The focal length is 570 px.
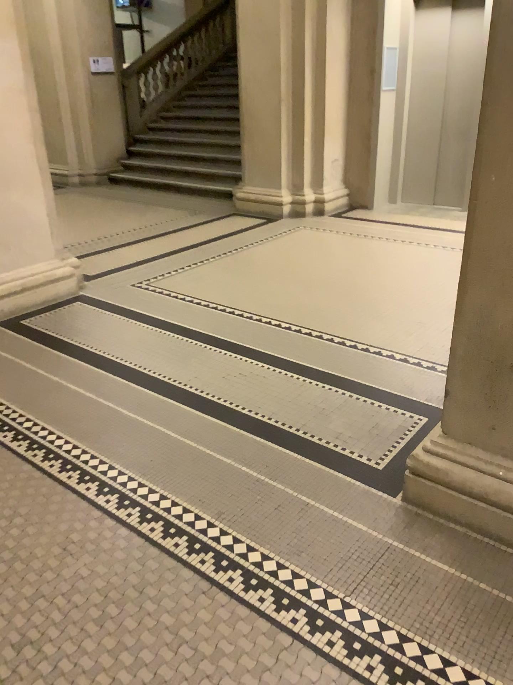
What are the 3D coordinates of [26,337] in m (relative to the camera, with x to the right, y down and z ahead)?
(-1.45, 0.01, 3.62)

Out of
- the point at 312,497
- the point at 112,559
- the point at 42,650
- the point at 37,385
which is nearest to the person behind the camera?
the point at 42,650

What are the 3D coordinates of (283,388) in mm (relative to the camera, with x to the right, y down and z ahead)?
(145, 275, 2961)

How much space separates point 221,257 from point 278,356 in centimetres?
168

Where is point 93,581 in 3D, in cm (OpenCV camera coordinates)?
(-52, 79, 184)

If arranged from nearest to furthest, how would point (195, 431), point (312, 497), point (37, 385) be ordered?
point (312, 497) < point (195, 431) < point (37, 385)

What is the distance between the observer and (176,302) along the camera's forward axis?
408 cm

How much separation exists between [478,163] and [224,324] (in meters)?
2.32

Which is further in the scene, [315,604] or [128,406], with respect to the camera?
[128,406]

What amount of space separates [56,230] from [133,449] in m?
2.66

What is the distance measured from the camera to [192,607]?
68.1 inches

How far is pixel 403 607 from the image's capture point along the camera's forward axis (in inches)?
67.1

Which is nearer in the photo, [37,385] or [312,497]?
[312,497]

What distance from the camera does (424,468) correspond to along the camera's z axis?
206cm

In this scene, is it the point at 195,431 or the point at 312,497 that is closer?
the point at 312,497

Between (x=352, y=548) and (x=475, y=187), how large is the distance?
1229 mm

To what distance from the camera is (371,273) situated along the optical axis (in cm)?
441

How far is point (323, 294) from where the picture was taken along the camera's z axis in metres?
4.12

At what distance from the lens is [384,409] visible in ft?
8.87

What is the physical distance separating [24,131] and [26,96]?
0.82ft

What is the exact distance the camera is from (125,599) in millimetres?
1764

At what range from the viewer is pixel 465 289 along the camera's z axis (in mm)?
1775

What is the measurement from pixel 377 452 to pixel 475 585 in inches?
29.3
